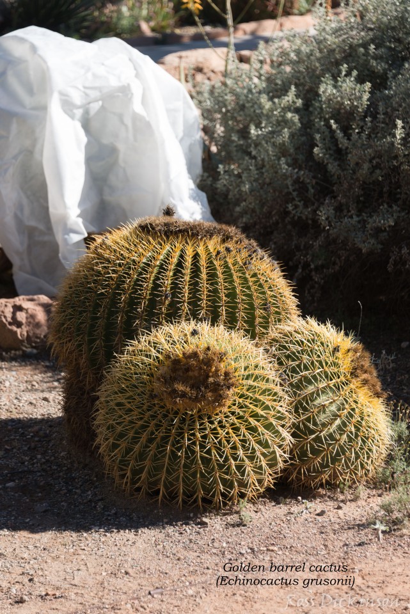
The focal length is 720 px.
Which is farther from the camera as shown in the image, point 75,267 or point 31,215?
point 31,215

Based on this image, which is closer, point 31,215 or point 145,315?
point 145,315

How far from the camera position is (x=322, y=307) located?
507 cm

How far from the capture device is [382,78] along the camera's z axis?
16.9ft

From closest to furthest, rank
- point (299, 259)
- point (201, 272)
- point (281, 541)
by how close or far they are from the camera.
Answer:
point (281, 541) → point (201, 272) → point (299, 259)

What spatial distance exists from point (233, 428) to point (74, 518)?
770mm

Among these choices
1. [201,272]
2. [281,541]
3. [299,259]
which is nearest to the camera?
[281,541]

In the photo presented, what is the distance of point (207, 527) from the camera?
8.99 feet

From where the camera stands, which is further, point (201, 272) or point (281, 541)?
point (201, 272)

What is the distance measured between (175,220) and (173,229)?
10 cm

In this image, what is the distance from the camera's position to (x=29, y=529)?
9.23 feet

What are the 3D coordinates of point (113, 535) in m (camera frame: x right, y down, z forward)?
(-0.35, 0.86, 2.72)

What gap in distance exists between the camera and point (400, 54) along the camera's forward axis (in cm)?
509

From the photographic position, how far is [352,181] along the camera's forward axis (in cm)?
461

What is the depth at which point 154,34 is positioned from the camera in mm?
12875

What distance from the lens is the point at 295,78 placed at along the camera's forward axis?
17.7ft

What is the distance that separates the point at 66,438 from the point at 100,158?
2316mm

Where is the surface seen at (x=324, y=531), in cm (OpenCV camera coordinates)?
(45, 84, 270)

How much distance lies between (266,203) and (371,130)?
2.77 feet

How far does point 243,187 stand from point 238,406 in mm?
2558

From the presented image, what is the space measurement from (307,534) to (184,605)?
2.03 ft

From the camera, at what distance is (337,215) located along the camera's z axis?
4664mm

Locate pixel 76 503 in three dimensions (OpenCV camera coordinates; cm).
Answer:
(-55, 84, 308)
